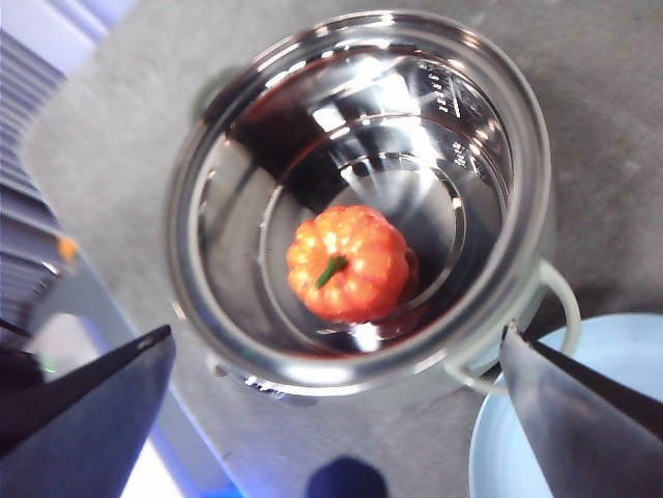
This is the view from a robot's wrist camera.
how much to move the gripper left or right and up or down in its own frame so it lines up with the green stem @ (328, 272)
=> Left 0.6 centimeters, down 4.1 centimeters.
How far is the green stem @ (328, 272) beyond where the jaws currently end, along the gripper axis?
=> 13.7 centimeters.
